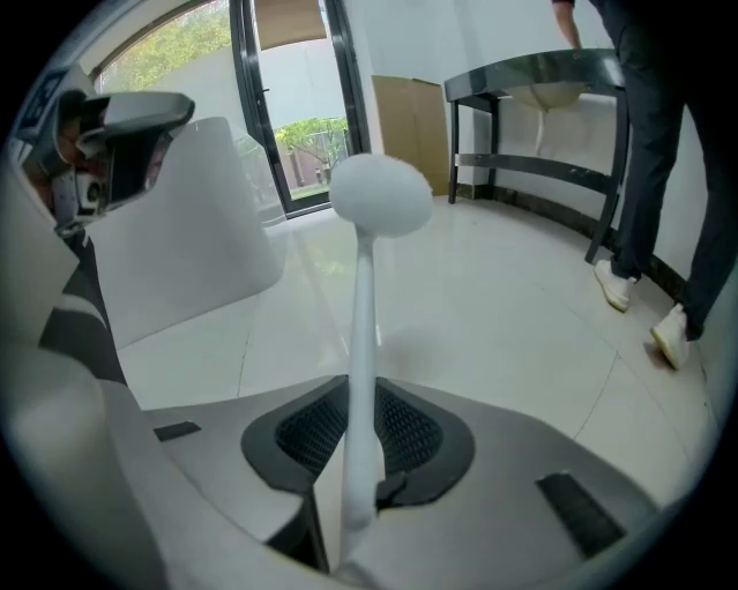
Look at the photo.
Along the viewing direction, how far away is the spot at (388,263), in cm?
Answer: ~58.3 cm
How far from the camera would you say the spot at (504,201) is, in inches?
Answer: ~44.6 in
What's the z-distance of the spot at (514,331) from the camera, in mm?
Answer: ~312 mm
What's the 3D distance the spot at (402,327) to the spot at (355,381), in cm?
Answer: ~27.9 cm
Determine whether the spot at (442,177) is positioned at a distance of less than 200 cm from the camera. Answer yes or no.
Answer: yes
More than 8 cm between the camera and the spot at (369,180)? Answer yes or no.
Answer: yes
